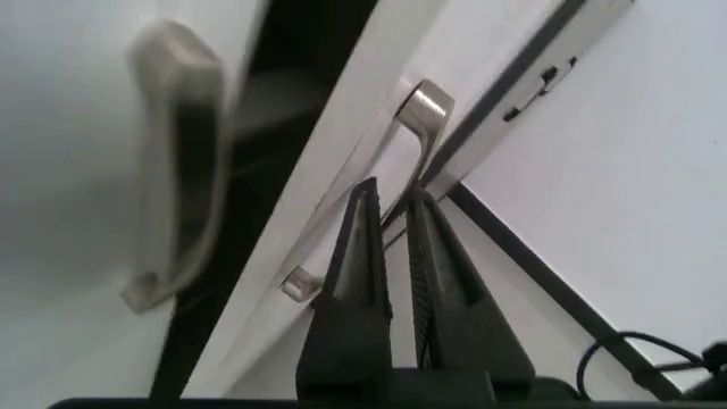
<question>What's the distance between the surface at (582, 259) and the surface at (571, 244)?</question>
<answer>Estimated: 4.1 cm.</answer>
<question>In this picture, how far from the camera is the surface at (571, 244)?</question>
<answer>It's roughly 83.3 cm from the lens.</answer>
<question>Estimate the camera's range to the surface at (582, 259).</question>
<answer>The depth is 83.4 cm.</answer>
